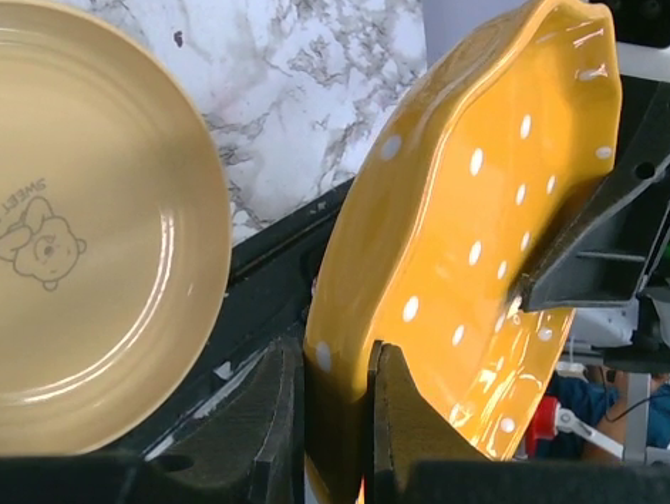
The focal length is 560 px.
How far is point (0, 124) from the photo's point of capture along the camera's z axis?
0.812 feet

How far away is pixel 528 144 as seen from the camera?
206 mm

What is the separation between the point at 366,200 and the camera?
12.7 centimetres

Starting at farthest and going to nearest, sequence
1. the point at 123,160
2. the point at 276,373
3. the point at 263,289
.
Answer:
the point at 263,289 → the point at 123,160 → the point at 276,373

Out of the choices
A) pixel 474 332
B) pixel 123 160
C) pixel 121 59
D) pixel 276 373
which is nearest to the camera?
pixel 276 373

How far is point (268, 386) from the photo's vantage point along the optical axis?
105mm

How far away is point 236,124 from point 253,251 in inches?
3.68

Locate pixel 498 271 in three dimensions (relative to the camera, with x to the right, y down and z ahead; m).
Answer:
(0.065, 0.008, 0.219)

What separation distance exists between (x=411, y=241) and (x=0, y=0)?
200 mm

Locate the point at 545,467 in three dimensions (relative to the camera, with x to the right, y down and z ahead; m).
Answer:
(0.012, 0.013, 0.031)

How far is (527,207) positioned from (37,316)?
0.23m

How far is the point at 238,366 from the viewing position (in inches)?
16.35

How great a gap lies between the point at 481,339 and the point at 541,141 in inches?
3.20

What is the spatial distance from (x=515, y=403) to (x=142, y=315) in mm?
204

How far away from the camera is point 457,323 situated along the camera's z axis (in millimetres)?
202

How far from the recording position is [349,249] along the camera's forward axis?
0.411 ft

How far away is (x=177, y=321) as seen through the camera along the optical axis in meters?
0.33

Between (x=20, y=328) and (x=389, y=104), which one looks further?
(x=389, y=104)

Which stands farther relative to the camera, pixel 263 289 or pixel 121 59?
pixel 263 289

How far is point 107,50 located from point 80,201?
0.237 feet

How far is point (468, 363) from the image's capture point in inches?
8.67

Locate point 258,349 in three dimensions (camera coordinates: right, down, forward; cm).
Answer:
(-5.9, 7.6, 43.6)
